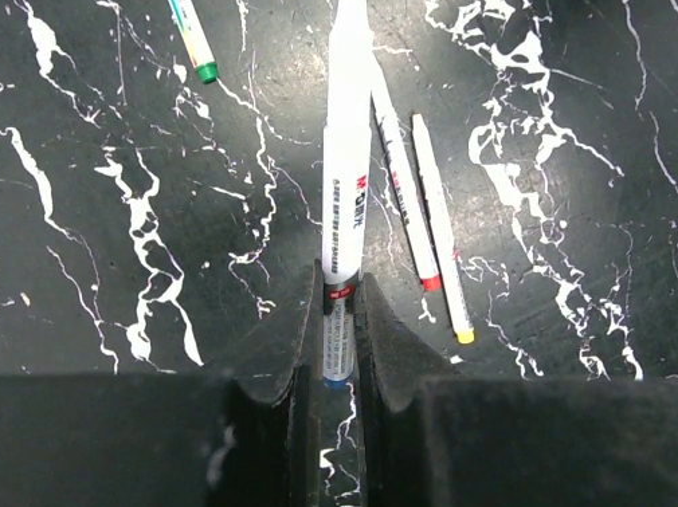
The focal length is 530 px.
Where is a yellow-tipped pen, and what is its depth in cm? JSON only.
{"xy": [443, 234], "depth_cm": 28.1}
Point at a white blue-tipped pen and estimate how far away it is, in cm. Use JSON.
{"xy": [347, 146], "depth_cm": 10.8}
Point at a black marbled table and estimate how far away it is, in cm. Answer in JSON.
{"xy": [87, 226], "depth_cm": 27.6}
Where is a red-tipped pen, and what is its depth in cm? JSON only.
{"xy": [403, 193], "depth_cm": 27.6}
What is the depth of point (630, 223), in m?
0.30
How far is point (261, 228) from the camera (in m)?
0.28
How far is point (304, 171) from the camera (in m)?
0.28
